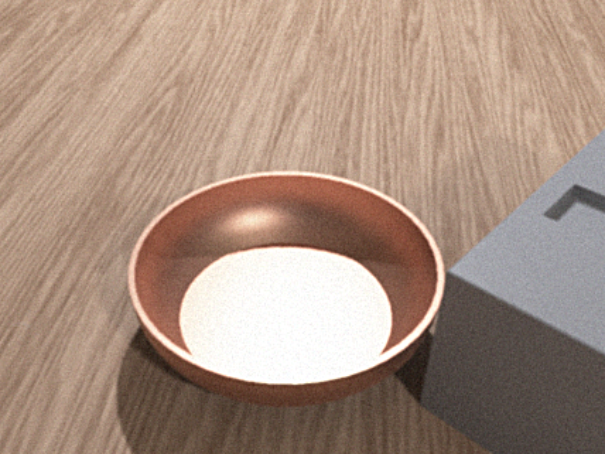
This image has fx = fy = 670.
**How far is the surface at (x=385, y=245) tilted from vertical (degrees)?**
35

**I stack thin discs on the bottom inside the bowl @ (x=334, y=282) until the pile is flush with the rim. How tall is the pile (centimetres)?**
2.9

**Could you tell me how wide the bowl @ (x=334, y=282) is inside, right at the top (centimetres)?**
11.8

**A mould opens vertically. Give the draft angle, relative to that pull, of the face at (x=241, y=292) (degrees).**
90

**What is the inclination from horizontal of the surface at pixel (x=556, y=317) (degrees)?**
1

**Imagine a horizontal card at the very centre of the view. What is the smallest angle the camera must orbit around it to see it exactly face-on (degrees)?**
52

